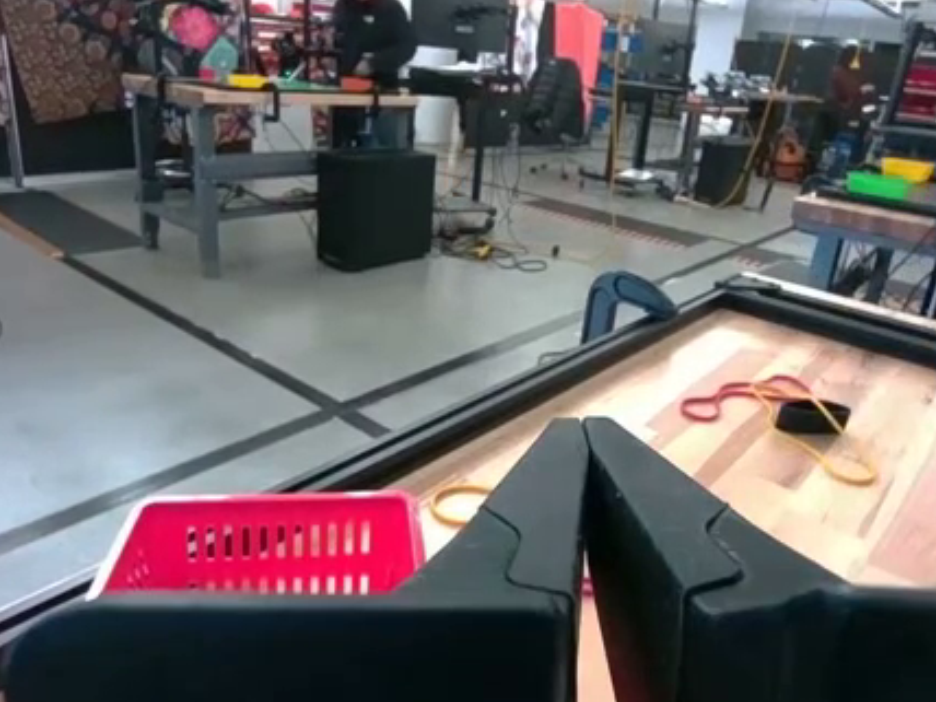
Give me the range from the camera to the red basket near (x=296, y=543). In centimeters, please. 29.3 cm
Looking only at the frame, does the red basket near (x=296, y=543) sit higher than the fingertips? no
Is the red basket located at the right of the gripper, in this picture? no
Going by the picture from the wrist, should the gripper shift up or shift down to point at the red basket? down
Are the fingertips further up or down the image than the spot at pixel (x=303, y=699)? up
